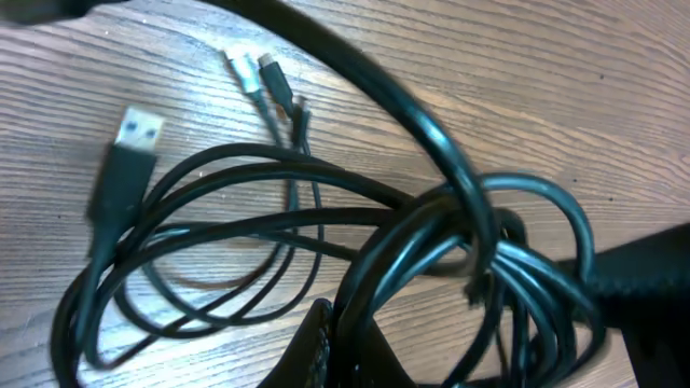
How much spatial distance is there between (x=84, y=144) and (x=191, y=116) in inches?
2.21

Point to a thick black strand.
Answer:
(432, 140)

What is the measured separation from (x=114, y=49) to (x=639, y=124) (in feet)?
1.806

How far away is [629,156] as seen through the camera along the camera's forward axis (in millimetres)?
437

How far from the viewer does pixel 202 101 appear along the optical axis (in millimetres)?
207

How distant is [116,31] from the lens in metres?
0.182

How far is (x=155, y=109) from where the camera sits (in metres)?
0.197

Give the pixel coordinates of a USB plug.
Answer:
(127,151)

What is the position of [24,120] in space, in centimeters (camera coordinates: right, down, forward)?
(-16.0, -3.7, 17.3)

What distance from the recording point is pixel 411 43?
26.4cm

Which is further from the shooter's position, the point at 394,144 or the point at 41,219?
the point at 394,144

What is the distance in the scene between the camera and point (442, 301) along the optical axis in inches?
13.22

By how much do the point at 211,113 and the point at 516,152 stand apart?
0.281 metres

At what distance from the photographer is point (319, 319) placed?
0.257 ft

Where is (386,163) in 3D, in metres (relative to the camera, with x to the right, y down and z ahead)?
(0.032, -0.024, 0.275)

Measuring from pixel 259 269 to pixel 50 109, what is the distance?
0.148 m

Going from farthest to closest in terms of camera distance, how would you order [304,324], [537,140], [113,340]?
[537,140]
[113,340]
[304,324]

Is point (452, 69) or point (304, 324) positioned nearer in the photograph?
point (304, 324)

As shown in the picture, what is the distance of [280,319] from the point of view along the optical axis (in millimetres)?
260
